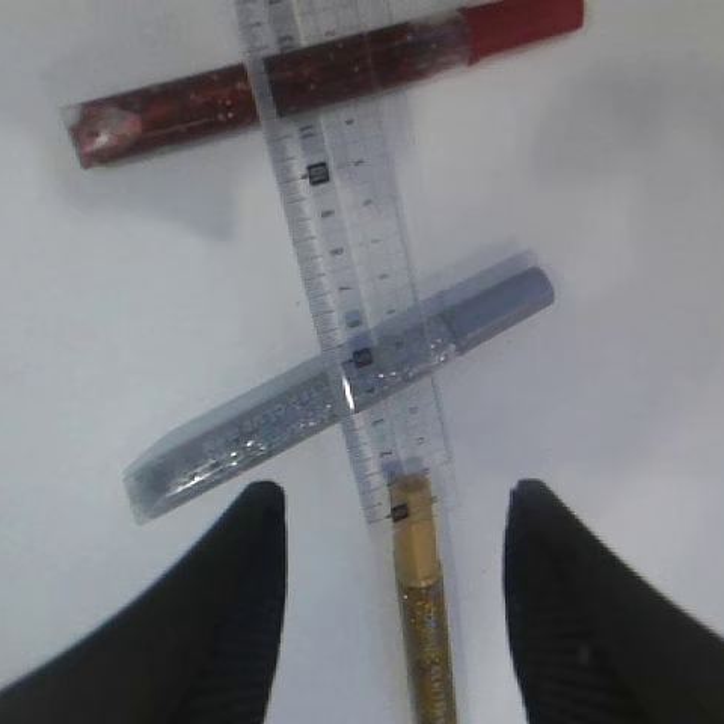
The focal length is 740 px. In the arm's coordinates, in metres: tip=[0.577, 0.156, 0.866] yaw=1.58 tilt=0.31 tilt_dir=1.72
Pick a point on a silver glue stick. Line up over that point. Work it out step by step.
Silver glue stick: at (338, 392)
Spot straight below the gripper: (289, 346)
Gap right in the image ≈ 0.012 m
Gap up in the image ≈ -0.012 m
Image right, in the arm's axes = (cos(yaw), sin(yaw)) = (cos(1.58), sin(1.58)) = (-0.009, 1.000)
Image up, in the arm's axes = (-sin(yaw), cos(yaw)) = (-1.000, -0.009)
Move = gap right · image right + gap up · image up = 0.012 · (-0.009, 1.000) + (-0.012) · (-1.000, -0.009) = (0.012, 0.012) m
Goal = tip + move = (0.577, 0.156) + (0.012, 0.012) = (0.589, 0.168) m
Distance to move = √(0.012² + 0.012²) = 0.017 m
Lined up before the move (within 0.02 m)? 0.017 < 0.02, so yes
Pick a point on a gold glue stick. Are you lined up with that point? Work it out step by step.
Gold glue stick: at (421, 605)
Spot straight below the gripper: (289, 346)
Gap right in the image ≈ 0.036 m
Gap up in the image ≈ -0.085 m
Image right, in the arm's axes = (cos(yaw), sin(yaw)) = (cos(1.58), sin(1.58)) = (-0.009, 1.000)
Image up, in the arm's axes = (-sin(yaw), cos(yaw)) = (-1.000, -0.009)
Move = gap right · image right + gap up · image up = 0.036 · (-0.009, 1.000) + (-0.085) · (-1.000, -0.009) = (0.085, 0.037) m
Goal = tip + move = (0.577, 0.156) + (0.085, 0.037) = (0.662, 0.193) m
Distance to move = √(0.085² + 0.037²) = 0.093 m
Lined up (within 0.02 m)? 0.093 ≥ 0.02, so no
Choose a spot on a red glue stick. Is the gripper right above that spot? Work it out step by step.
Red glue stick: at (323, 83)
Spot straight below the gripper: (289, 346)
Gap right in the image ≈ 0.010 m
Gap up in the image ≈ 0.069 m
Image right, in the arm's axes = (cos(yaw), sin(yaw)) = (cos(1.58), sin(1.58)) = (-0.009, 1.000)
Image up, in the arm's axes = (-sin(yaw), cos(yaw)) = (-1.000, -0.009)
Move = gap right · image right + gap up · image up = 0.010 · (-0.009, 1.000) + 0.069 · (-1.000, -0.009) = (-0.069, 0.009) m
Goal = tip + move = (0.577, 0.156) + (-0.069, 0.009) = (0.508, 0.165) m
Distance to move = √((-0.069)² + 0.009²) = 0.070 m
Lined up (within 0.02 m)? 0.070 ≥ 0.02, so no
